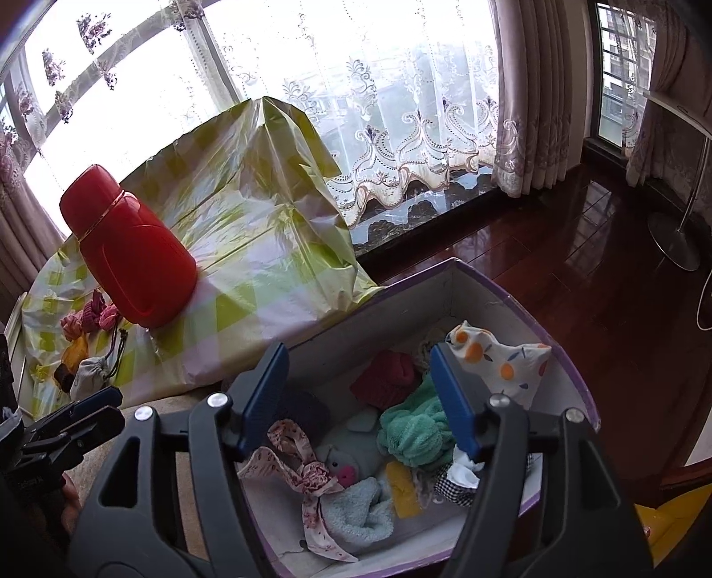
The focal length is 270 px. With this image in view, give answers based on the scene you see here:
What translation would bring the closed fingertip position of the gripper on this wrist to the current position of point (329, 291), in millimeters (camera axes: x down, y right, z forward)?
(-22, -31, 136)

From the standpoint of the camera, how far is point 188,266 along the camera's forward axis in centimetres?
32.8

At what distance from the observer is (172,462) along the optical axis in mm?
54

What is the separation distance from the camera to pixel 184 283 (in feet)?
1.027

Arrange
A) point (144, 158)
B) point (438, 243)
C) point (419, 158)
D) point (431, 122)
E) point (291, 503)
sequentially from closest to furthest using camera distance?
1. point (291, 503)
2. point (144, 158)
3. point (431, 122)
4. point (419, 158)
5. point (438, 243)

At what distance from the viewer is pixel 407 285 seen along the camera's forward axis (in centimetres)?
28.8

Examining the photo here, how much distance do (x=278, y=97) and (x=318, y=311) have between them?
0.703 metres

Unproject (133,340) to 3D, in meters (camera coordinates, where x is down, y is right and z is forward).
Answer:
(0.099, -0.348, 0.303)

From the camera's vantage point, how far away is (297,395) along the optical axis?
0.302 meters

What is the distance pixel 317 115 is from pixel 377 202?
49.9 centimetres

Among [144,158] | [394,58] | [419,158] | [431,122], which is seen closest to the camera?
[144,158]

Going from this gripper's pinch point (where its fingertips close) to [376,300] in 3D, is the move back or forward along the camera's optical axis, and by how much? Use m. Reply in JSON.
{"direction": "forward", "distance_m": 0.153}

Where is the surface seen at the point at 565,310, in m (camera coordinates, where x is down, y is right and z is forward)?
(0.121, 0.728, 0.766)

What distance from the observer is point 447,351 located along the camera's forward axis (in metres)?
0.109

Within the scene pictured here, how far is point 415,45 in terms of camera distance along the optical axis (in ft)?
2.102

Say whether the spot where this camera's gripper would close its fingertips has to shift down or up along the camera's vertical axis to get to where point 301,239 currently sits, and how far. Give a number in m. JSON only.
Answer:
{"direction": "up", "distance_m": 0.082}

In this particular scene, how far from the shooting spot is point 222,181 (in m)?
0.518

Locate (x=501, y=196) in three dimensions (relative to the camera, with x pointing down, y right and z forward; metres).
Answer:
(-0.384, 0.674, 1.144)

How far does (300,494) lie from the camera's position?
242 millimetres

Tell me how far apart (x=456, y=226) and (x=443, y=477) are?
1.107 metres

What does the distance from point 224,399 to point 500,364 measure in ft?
0.776

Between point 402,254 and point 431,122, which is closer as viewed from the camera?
point 431,122

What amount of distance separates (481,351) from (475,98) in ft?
3.582

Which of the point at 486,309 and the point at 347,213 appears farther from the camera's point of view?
the point at 347,213

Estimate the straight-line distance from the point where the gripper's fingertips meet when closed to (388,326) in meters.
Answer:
0.198

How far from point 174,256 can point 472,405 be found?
36.6 cm

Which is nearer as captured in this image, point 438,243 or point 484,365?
point 484,365
